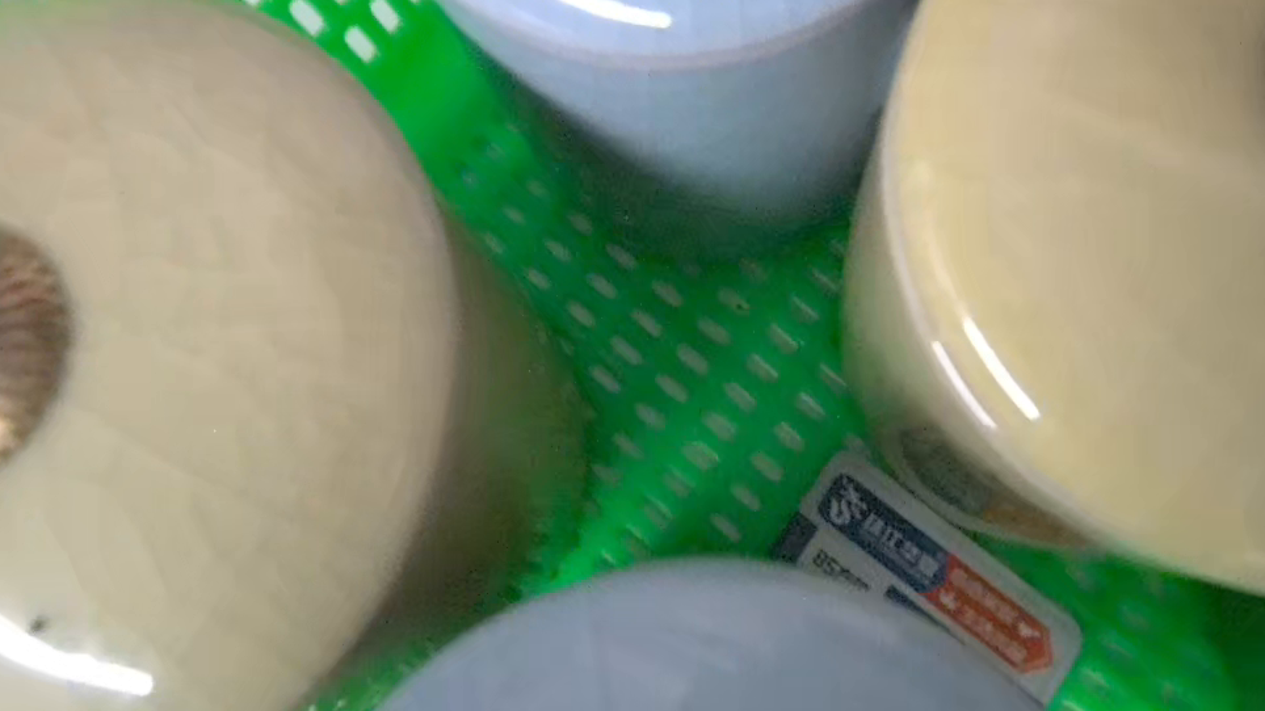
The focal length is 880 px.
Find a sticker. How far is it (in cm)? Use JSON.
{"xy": [868, 539], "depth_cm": 16.7}
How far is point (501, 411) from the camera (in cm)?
10.1
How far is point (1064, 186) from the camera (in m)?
0.082
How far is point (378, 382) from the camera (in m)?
0.084
